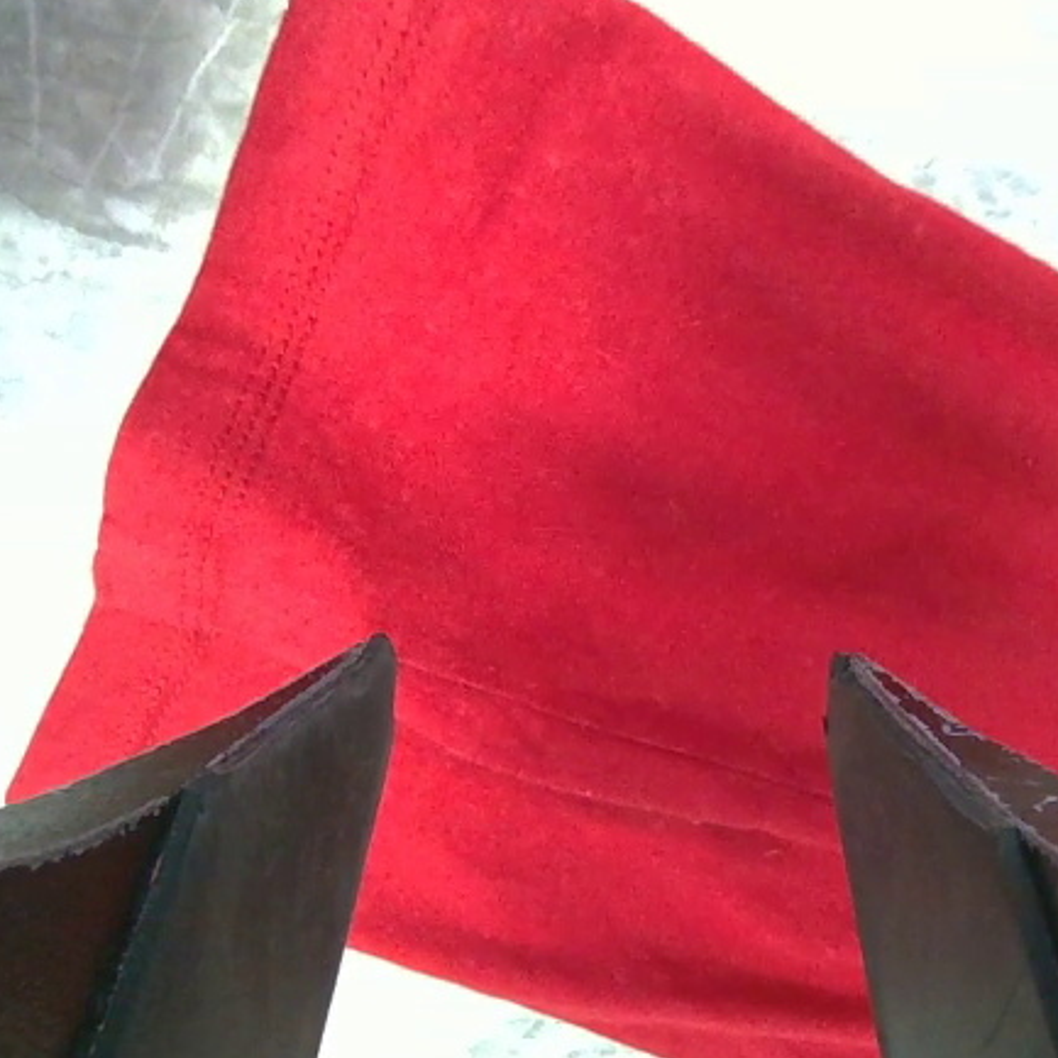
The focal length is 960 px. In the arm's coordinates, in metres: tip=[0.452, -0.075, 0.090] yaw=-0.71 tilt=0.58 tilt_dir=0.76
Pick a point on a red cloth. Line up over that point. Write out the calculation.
Red cloth: pixel (565, 377)
Going straight down, the gripper lands at: (602, 537)
Gap right in the image: about -0.007 m
Gap up in the image: about 0.036 m
Image right, in the arm's axes = (cos(yaw), sin(yaw)) = (cos(-0.71), sin(-0.71)) = (0.758, -0.652)
Image up, in the arm's axes = (-sin(yaw), cos(yaw)) = (0.652, 0.758)
Move = gap right * image right + gap up * image up = -0.007 * (0.758, -0.652) + 0.036 * (0.652, 0.758) = (0.018, 0.032) m
Goal = tip + move = (0.452, -0.075) + (0.018, 0.032) = (0.470, -0.043) m
Length of the move = sqrt(0.018^2 + 0.032^2) = 0.037 m
Lined up before the move (within 0.02 m)? 0.037 >= 0.02, so no
